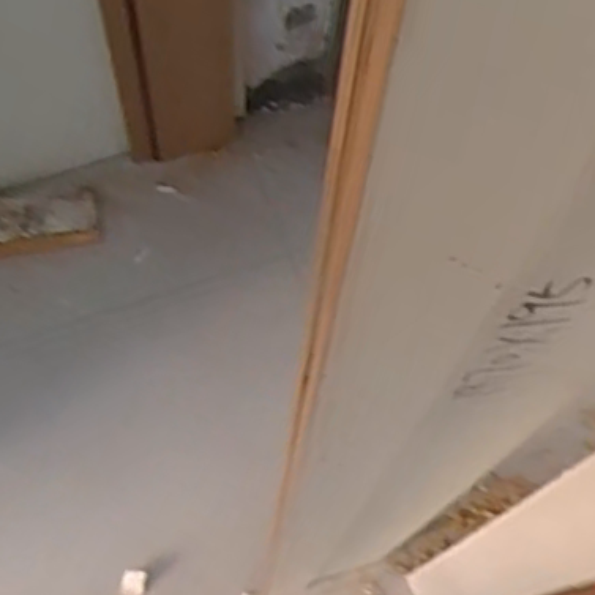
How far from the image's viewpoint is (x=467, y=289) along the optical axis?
0.307 metres

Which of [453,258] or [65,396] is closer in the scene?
[453,258]

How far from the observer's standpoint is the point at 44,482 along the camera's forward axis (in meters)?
1.438

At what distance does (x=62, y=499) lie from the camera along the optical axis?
1.428 m

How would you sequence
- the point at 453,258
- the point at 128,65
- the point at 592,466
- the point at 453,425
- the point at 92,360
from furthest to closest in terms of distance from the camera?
the point at 92,360 → the point at 128,65 → the point at 592,466 → the point at 453,425 → the point at 453,258

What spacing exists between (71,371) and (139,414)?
135 millimetres

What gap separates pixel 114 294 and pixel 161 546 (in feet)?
1.421

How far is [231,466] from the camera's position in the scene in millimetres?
1441

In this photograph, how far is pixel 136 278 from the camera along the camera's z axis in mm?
1563

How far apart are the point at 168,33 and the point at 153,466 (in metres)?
0.655

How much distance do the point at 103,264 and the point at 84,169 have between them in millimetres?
168

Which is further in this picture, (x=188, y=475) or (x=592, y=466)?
(x=188, y=475)

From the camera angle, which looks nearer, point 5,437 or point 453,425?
point 453,425

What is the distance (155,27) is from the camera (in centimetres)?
131.3

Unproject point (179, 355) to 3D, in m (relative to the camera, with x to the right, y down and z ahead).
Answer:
(-0.199, 0.098, 1.543)

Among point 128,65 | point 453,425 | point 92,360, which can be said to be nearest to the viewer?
point 453,425

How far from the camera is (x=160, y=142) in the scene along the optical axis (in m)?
1.564

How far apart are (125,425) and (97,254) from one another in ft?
0.969

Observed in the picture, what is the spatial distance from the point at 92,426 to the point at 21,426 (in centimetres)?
11.4

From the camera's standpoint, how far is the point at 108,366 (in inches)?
60.16

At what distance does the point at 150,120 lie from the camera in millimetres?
1519

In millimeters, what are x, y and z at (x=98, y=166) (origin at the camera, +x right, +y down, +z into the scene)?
(-343, -224, 1601)

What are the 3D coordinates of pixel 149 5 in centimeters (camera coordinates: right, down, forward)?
(-19.9, -38.8, 126.5)
